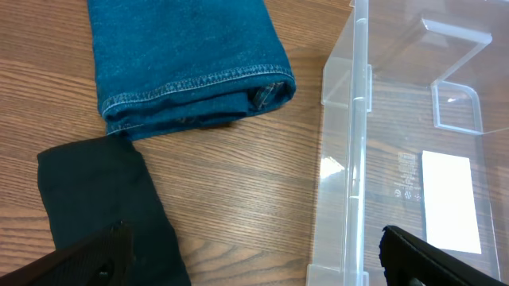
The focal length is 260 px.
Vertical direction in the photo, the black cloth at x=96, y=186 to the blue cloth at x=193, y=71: up.
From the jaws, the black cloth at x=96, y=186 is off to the left as seen in the photo.
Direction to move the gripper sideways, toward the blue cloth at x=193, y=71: left.
